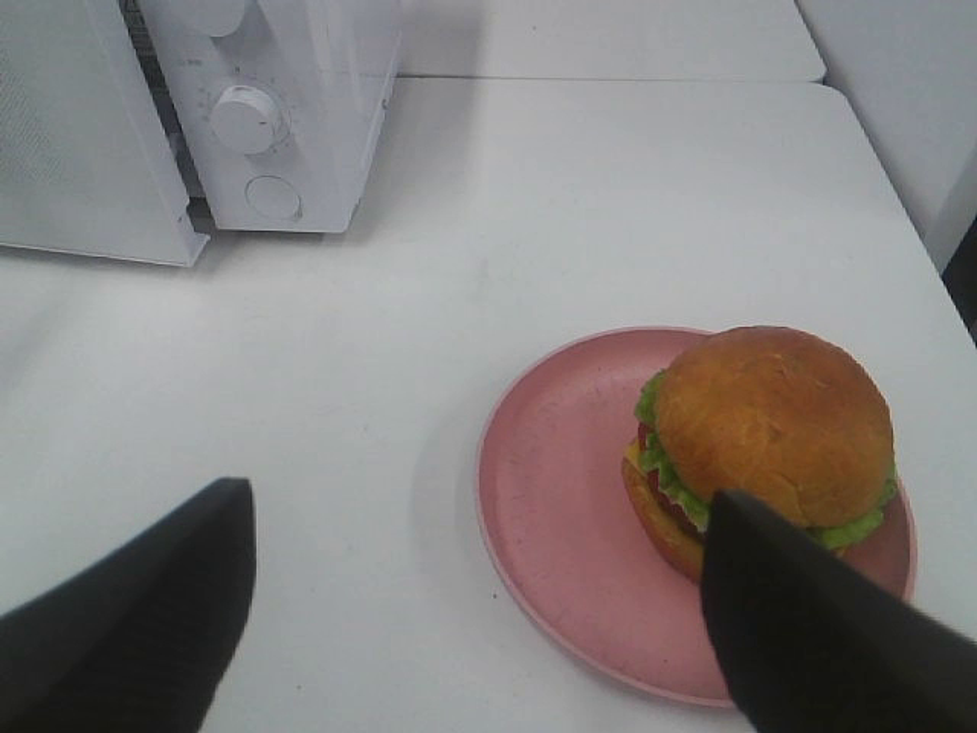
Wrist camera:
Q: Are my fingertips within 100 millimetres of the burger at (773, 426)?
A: no
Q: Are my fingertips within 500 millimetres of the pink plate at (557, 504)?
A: yes
